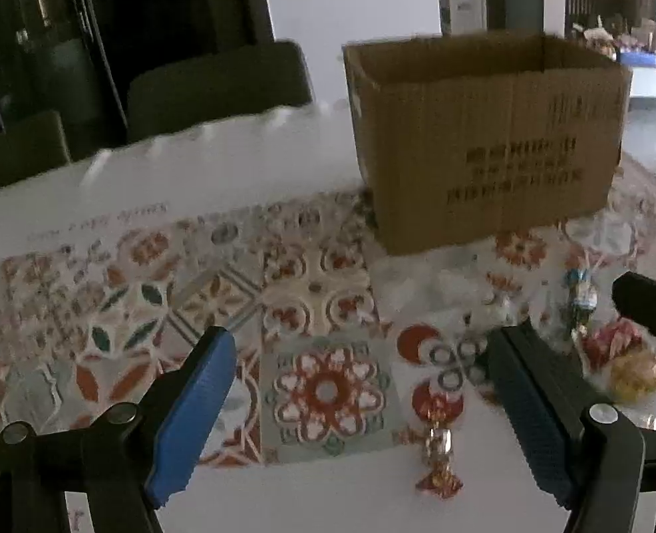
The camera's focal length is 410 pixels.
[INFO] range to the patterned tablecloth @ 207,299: 351 mm
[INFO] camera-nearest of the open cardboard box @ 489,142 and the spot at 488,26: the open cardboard box @ 489,142
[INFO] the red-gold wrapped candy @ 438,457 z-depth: 213 mm
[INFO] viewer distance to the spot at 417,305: 308 mm
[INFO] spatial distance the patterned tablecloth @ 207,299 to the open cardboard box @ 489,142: 267 mm
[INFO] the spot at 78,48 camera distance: 1238 mm
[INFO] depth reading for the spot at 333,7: 1176 mm
